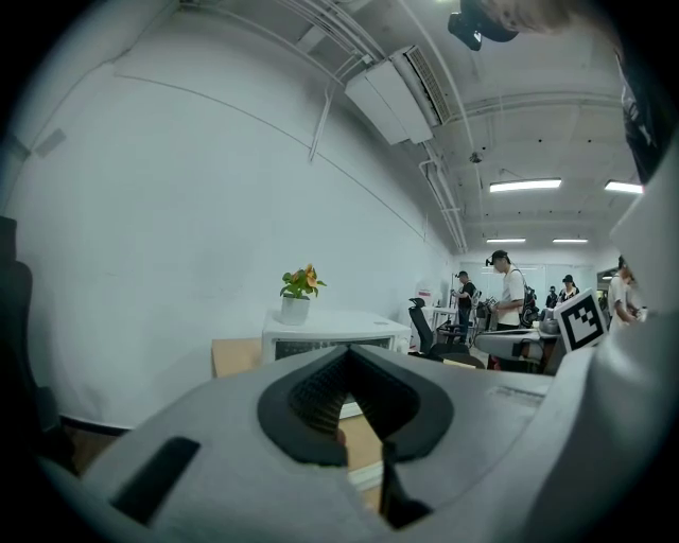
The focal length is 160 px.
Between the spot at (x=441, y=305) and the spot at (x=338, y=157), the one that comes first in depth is the spot at (x=338, y=157).
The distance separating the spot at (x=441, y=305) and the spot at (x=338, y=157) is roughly 4.1m.
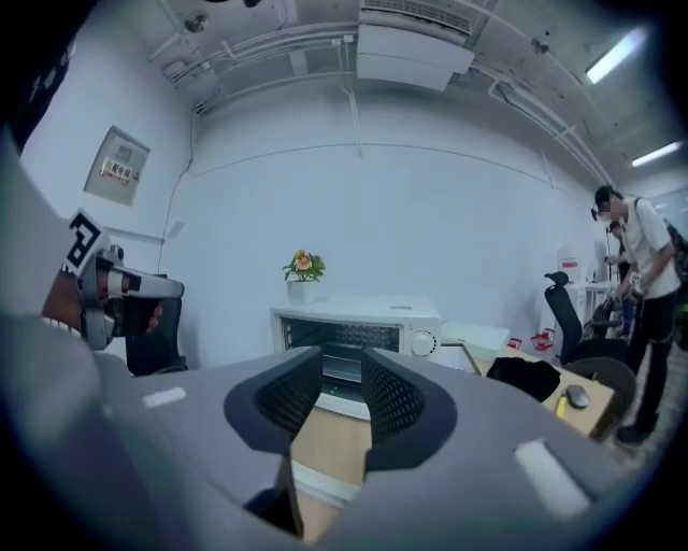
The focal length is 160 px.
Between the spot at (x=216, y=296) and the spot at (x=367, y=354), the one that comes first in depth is the spot at (x=367, y=354).
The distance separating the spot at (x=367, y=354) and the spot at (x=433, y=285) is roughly 1.1m.
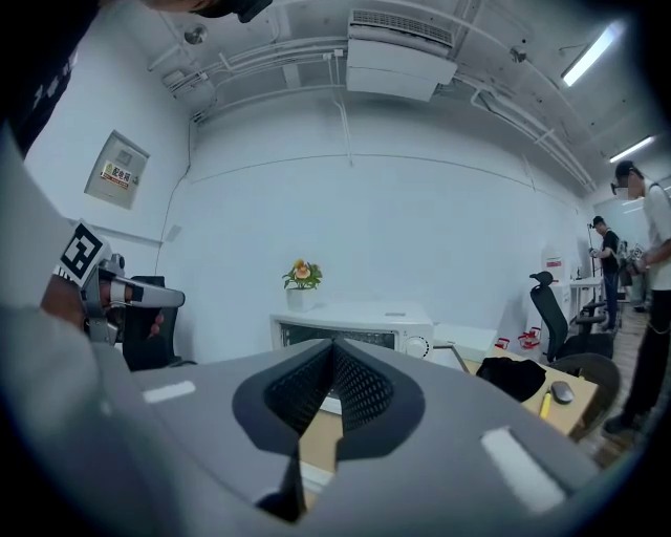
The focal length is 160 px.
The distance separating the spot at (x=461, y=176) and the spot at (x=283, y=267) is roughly 1.8m.
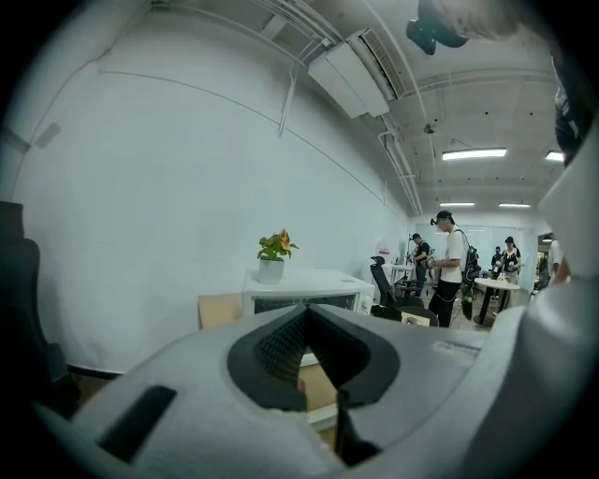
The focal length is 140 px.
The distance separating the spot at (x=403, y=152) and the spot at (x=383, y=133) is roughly 0.6m.
